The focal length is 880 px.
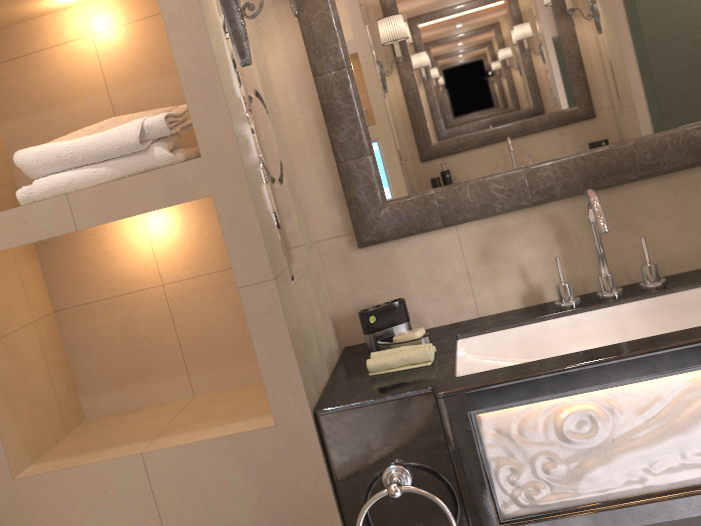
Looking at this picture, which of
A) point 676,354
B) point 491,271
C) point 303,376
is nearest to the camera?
point 676,354

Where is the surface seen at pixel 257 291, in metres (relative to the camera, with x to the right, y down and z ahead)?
(-0.19, 0.06, 1.78)

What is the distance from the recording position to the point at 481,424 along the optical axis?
174 centimetres

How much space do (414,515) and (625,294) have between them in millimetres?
721

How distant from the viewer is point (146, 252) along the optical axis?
7.17 ft

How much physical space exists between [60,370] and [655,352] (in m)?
1.41

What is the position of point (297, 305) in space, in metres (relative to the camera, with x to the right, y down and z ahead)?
(-0.11, 0.09, 1.91)

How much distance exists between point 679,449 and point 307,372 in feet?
2.41

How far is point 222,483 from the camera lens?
73.1 inches

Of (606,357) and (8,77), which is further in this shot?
(8,77)

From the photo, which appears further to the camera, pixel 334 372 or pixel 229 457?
pixel 334 372

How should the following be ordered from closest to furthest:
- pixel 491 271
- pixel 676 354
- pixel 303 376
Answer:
pixel 676 354 < pixel 303 376 < pixel 491 271

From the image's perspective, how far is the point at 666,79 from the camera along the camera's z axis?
2.06 metres

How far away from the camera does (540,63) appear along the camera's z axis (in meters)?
2.09

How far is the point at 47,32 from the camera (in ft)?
6.95

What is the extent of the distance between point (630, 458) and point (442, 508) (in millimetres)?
368

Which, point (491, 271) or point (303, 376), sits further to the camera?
point (491, 271)

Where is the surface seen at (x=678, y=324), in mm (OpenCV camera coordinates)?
(739, 138, 2029)

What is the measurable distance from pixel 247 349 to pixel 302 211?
1.21 ft

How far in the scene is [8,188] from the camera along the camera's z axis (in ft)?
7.08

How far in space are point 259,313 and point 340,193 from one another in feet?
1.78

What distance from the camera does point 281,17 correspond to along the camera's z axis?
216cm

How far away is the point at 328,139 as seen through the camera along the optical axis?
7.23 ft
